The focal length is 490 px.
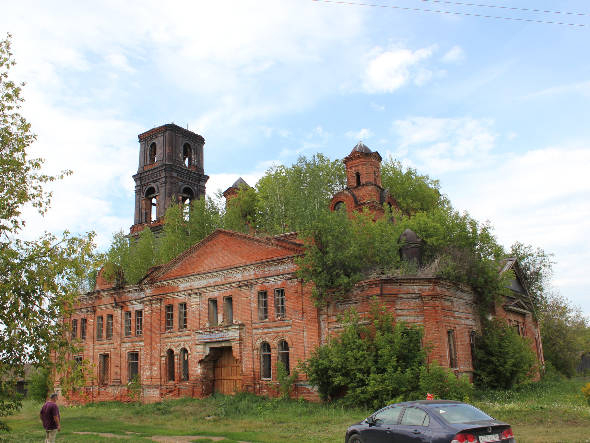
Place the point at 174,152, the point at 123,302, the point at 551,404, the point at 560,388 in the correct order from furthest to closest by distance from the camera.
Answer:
the point at 174,152, the point at 123,302, the point at 560,388, the point at 551,404

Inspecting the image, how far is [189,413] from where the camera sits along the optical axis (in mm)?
21313

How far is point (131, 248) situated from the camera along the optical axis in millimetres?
35680

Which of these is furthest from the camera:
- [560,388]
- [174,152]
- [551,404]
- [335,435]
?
[174,152]

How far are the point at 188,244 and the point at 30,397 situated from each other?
1563 centimetres

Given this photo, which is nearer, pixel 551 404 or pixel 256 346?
pixel 551 404

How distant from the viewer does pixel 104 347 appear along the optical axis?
3007cm

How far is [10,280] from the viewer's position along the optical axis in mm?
10699

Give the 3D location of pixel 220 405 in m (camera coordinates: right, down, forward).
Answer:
(-3.29, 8.15, 21.88)

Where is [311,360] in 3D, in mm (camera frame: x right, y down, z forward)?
(664, 5621, 20096)

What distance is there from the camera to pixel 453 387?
17706 mm

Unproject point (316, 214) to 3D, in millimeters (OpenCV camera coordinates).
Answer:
(1179, -385, 26676)

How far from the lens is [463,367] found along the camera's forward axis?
21336mm

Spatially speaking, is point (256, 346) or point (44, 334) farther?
point (256, 346)

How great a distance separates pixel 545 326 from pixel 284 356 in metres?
26.5

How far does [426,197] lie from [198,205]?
19.5 m

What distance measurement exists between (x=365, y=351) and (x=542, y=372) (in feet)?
53.7

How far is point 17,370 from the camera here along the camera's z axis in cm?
1098

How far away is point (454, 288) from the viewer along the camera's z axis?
858 inches

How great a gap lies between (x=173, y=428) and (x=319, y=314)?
7.35 metres

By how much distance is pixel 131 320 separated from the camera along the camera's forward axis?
95.5ft

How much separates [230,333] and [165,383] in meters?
5.37

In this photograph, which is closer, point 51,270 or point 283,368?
point 51,270
